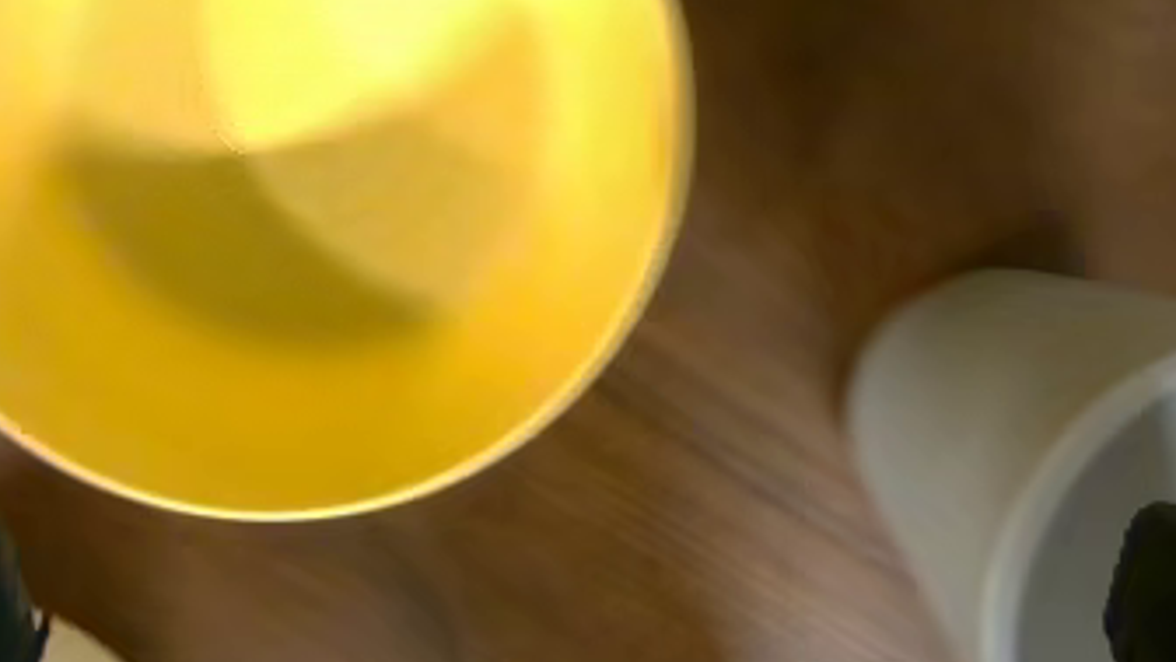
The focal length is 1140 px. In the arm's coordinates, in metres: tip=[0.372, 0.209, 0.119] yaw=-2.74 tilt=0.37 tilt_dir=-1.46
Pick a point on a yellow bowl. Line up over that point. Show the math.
Yellow bowl: pixel (267, 96)
Going straight down, the gripper lands at: (511, 287)
Error right in the picture: about -0.045 m
Error up in the picture: about 0.034 m
Picture right, in the arm's axes = (cos(yaw), sin(yaw)) = (cos(-2.74), sin(-2.74)) = (-0.920, -0.391)
Picture up, in the arm's axes = (-sin(yaw), cos(yaw)) = (0.391, -0.920)
Move = error right * picture right + error up * picture up = -0.045 * (-0.920, -0.391) + 0.034 * (0.391, -0.920) = (0.055, -0.014) m
Goal = tip + move = (0.372, 0.209) + (0.055, -0.014) = (0.427, 0.195) m
Distance to move = sqrt(0.055^2 + (-0.014)^2) = 0.057 m
Already lined up (within 0.02 m)? 0.057 >= 0.02, so no
